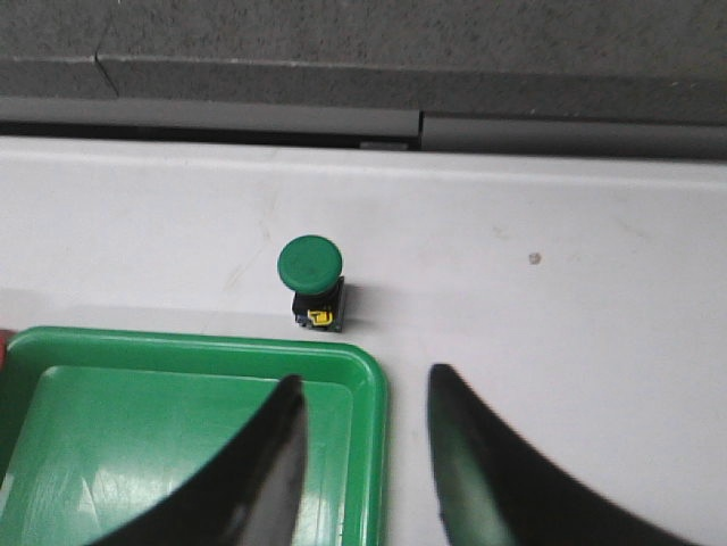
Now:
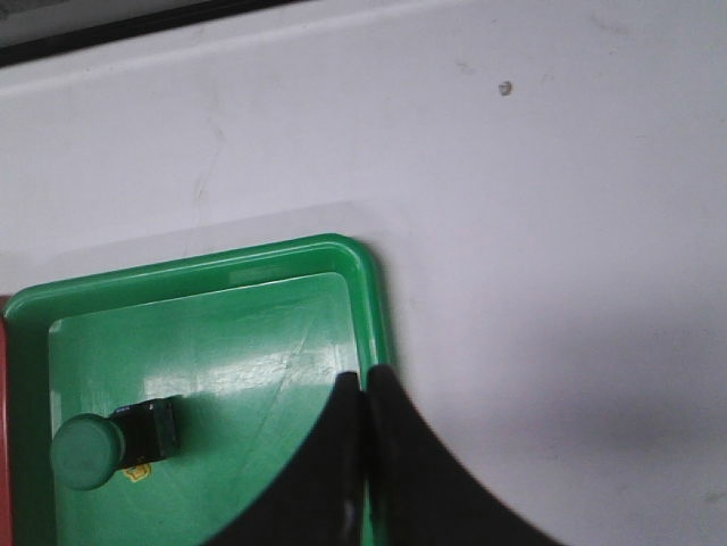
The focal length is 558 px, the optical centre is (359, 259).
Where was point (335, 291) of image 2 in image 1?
[339, 405]
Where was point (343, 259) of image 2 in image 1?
[356, 374]
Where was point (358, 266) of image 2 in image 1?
[370, 385]
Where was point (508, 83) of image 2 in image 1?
[537, 255]
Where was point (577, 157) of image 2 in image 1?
[593, 334]
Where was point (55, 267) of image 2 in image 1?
[71, 317]
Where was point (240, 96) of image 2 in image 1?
[295, 208]
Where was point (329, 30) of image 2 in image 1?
[388, 175]
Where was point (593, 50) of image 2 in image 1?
[616, 246]
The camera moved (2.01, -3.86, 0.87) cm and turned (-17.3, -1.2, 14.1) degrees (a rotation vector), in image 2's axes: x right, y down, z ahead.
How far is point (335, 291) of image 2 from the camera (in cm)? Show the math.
Same point in image 1: (339, 405)
Lens distortion: small
With the camera's turn undone = (339, 405) rotated by (17.3, 1.2, -14.1) degrees = (366, 234)
Shift in y = 234 - 291 = -57 px
Pixels from centre = 234 - 259 = -25 px
Depth = (focal length × move down - pixels from centre × move ahead) / shift = (558 × (-3.86) - (-25) × 0.87) / (-57) = (-2153.88 - (-21.75)) / (-57) = -2132.13 / (-57) = 37.4 cm
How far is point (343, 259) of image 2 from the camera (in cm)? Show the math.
Same point in image 1: (356, 374)
Lens distortion: small
With the camera's turn undone = (356, 374) rotated by (17.3, 1.2, -14.1) degrees = (375, 201)
Shift in y = 201 - 259 = -58 px
Pixels from centre = 201 - 259 = -58 px
Depth = (focal length × move down - pixels from centre × move ahead) / shift = (558 × (-3.86) - (-58) × 0.87) / (-58) = (-2153.88 - (-50.46)) / (-58) = -2103.42 / (-58) = 36.3 cm
